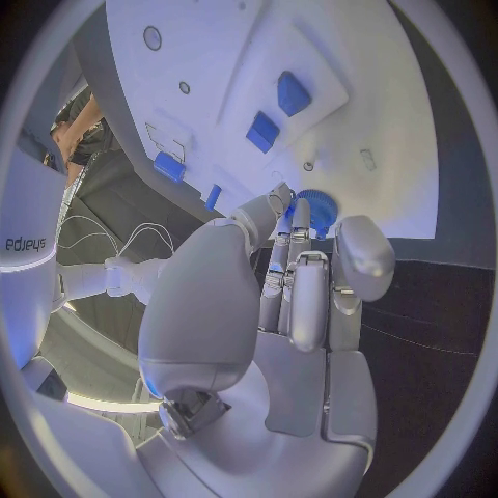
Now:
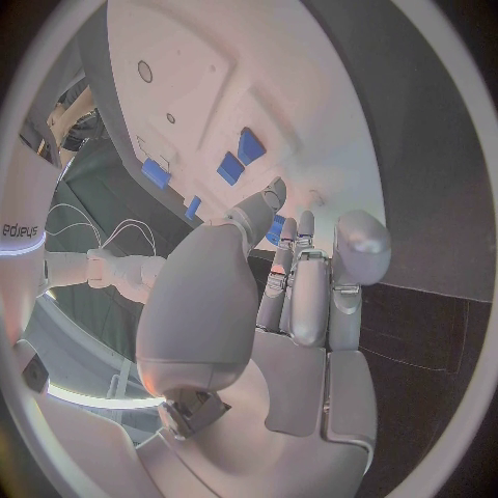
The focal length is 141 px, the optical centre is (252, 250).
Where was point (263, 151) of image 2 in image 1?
[307, 102]
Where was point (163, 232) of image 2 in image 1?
[181, 235]
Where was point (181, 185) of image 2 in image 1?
[197, 177]
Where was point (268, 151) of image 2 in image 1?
[313, 101]
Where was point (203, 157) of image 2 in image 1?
[225, 130]
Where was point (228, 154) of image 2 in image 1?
[259, 114]
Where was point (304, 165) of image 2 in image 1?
[355, 118]
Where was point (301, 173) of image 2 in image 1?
[350, 130]
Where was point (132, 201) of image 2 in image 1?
[147, 208]
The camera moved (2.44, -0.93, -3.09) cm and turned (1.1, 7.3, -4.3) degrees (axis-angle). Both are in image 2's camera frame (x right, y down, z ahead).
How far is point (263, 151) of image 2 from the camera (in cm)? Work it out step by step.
In image 1: (307, 102)
Lens distortion: too large to triangulate
Depth by eye ≈ 10.7 cm
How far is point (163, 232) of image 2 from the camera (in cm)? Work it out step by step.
In image 1: (181, 235)
Lens distortion: too large to triangulate
Depth by eye ≈ 108.9 cm
